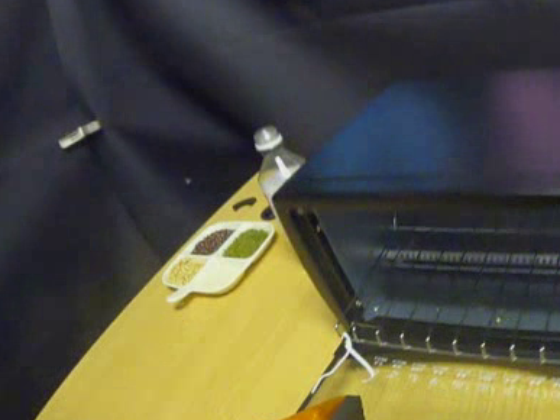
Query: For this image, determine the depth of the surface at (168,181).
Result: It's about 113.2 cm away.
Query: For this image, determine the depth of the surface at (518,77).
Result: It's about 37.2 cm away.
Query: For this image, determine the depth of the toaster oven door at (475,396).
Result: It's about 31.3 cm away.
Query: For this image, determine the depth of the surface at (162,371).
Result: It's about 54.7 cm away.
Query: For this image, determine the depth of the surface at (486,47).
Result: It's about 64.9 cm away.
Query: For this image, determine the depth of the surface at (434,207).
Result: It's about 26.7 cm away.
